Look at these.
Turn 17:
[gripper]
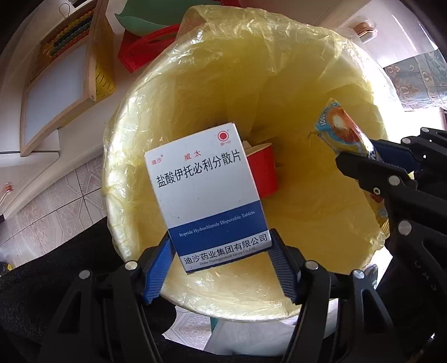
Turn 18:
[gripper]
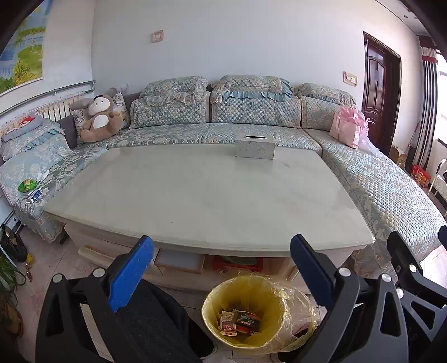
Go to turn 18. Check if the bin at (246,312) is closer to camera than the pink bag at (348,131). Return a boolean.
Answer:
true
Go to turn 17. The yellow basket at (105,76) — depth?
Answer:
Around 18.7 cm.
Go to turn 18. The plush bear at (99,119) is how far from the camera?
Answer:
It's roughly 141.4 cm from the lens.
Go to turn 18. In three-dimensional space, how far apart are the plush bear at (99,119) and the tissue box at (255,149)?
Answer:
I get 171.5 cm.
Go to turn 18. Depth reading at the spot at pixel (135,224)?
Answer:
Its depth is about 46.0 cm.
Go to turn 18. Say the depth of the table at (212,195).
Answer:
57.3 cm.
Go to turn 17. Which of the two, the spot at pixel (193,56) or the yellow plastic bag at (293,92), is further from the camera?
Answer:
Looks like the yellow plastic bag at (293,92).
